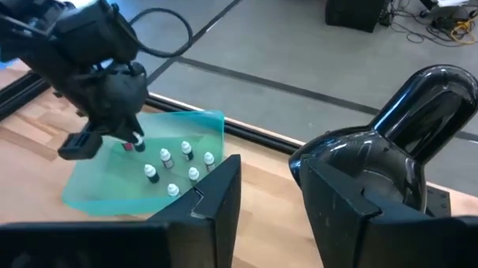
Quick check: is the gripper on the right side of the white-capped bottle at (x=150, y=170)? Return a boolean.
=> True
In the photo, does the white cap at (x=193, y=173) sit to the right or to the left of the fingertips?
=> left
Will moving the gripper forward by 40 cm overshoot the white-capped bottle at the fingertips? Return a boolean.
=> True
